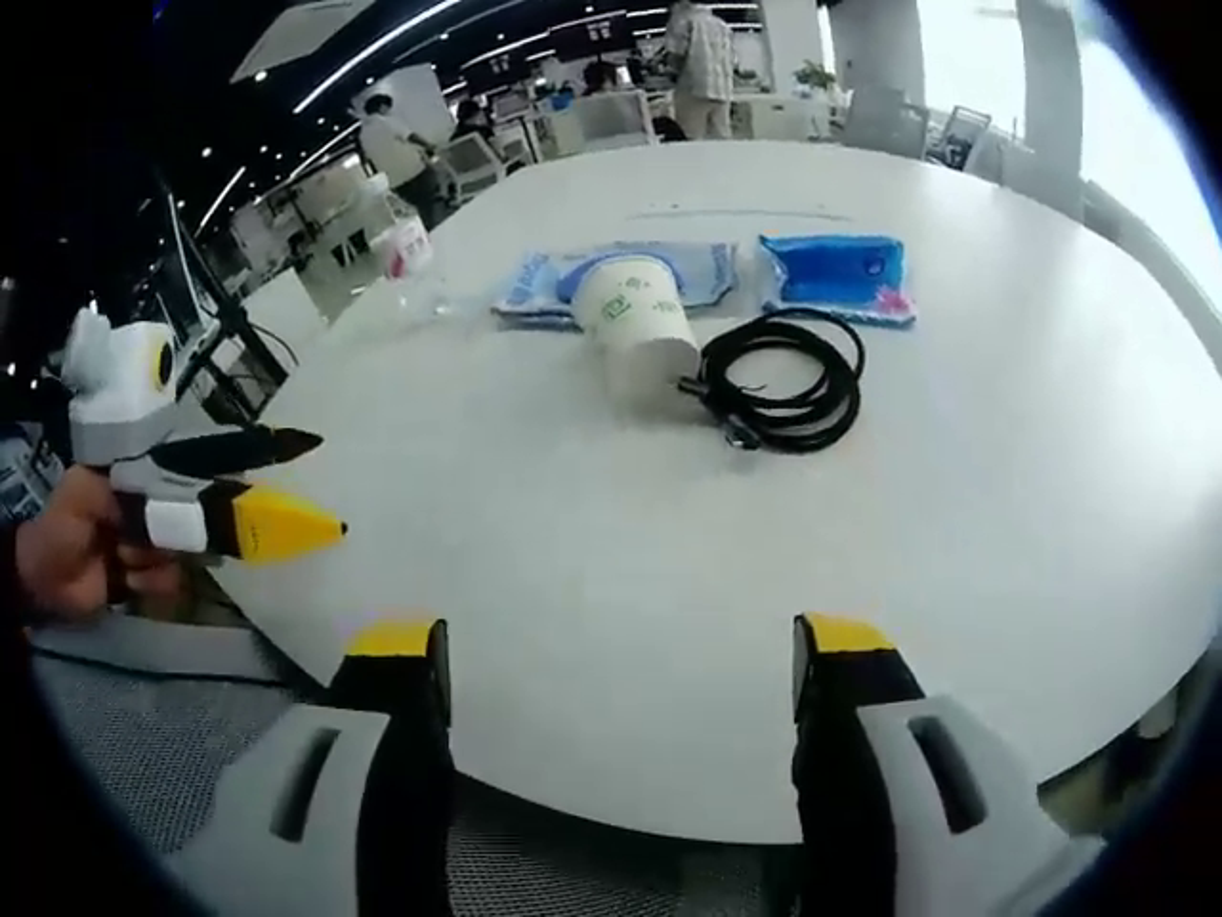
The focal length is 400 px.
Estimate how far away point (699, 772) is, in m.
0.12
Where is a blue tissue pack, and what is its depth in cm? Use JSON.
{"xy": [842, 276], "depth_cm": 26.2}
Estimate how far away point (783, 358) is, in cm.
24.5
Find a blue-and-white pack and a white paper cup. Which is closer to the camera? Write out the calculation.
Blue-and-white pack: pixel (537, 300), depth ≈ 33.0 cm
White paper cup: pixel (625, 304), depth ≈ 21.9 cm
Depths: 21.9 < 33.0
Answer: white paper cup
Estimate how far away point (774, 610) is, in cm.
15.4
